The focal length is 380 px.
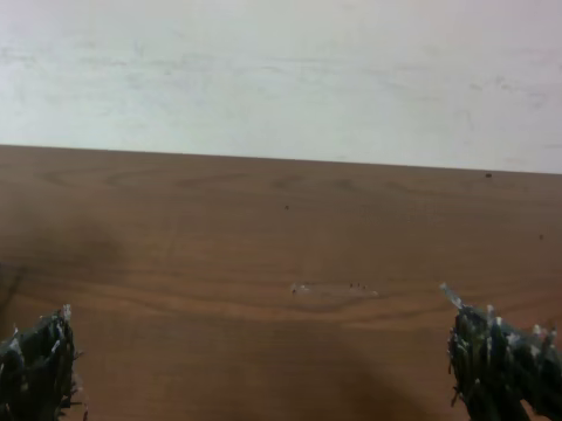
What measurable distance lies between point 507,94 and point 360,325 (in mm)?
447

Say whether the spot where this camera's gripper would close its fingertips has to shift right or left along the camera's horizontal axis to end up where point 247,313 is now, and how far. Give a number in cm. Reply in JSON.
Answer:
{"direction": "left", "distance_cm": 2.2}

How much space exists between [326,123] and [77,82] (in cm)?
38.1

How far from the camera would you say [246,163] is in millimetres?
594

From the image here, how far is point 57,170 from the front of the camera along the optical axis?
1.729 ft

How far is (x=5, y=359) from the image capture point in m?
0.071

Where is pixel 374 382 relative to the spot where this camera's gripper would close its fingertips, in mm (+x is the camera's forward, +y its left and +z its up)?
(183, -73, -90)

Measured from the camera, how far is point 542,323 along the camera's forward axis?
346mm

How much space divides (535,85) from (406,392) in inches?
19.89

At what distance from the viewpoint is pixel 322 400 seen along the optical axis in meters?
0.263

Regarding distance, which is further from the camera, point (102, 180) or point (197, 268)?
point (102, 180)

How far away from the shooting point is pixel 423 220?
484mm

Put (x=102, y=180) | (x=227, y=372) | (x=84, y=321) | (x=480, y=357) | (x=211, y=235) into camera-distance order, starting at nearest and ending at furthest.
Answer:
(x=480, y=357)
(x=227, y=372)
(x=84, y=321)
(x=211, y=235)
(x=102, y=180)

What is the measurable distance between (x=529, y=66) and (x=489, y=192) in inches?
7.21

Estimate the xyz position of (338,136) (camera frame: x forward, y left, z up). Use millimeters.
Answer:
(597, -89, 115)

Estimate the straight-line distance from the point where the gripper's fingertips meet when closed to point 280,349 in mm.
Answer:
215

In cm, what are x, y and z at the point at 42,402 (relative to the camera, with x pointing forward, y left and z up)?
(8.1, 5.4, -4.3)

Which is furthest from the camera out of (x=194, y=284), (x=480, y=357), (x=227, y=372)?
(x=194, y=284)

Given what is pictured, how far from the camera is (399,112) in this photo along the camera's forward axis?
582 millimetres

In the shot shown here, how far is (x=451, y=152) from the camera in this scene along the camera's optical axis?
61.4cm

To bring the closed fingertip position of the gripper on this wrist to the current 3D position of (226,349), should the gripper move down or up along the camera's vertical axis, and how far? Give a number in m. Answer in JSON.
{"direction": "down", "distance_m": 0.073}

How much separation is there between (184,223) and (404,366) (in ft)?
0.882

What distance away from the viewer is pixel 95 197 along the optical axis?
471mm

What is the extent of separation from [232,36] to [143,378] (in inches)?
17.55

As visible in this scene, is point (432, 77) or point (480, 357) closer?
point (480, 357)

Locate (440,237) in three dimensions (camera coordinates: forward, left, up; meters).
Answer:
(0.452, -0.184, -0.032)

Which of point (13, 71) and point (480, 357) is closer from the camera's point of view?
point (480, 357)
